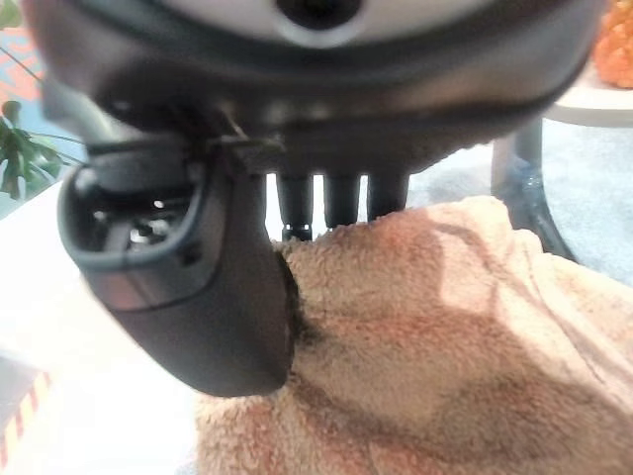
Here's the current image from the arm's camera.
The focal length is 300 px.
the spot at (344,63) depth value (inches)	1.6
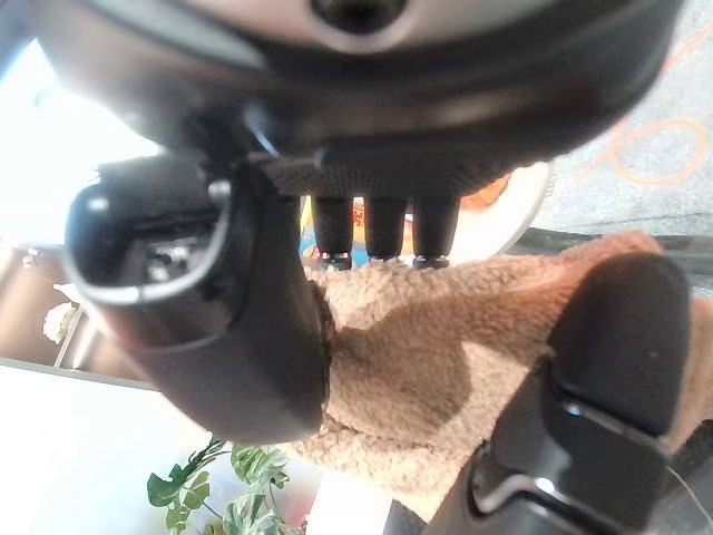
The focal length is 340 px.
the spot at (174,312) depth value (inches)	2.1
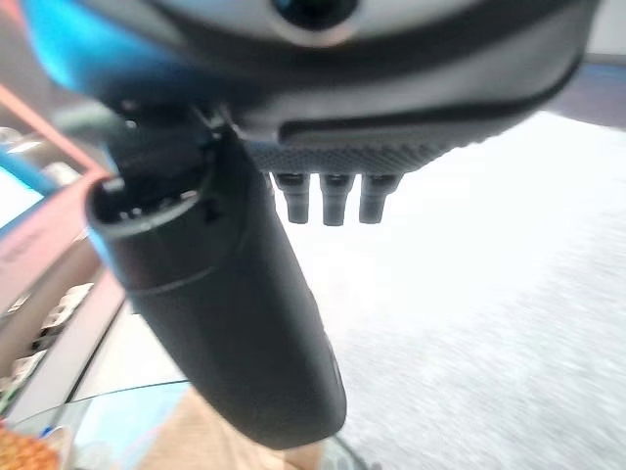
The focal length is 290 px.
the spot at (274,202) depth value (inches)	2.6
